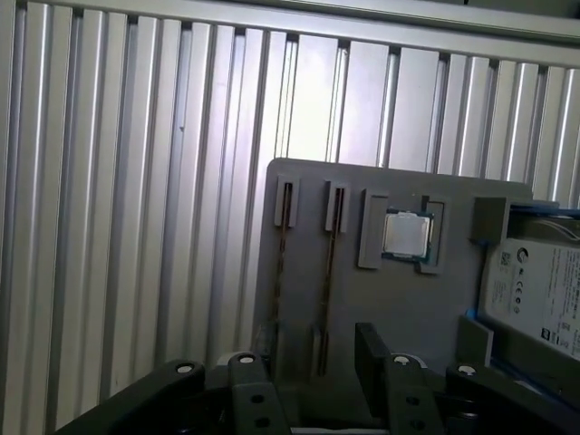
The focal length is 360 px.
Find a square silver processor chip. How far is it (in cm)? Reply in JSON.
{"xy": [404, 233], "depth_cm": 26.3}
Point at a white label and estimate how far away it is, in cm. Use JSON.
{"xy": [536, 299], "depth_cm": 21.6}
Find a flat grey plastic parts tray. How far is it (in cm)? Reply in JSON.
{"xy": [408, 307], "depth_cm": 27.4}
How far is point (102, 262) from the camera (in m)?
0.27
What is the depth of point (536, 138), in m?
0.28
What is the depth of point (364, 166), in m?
0.27
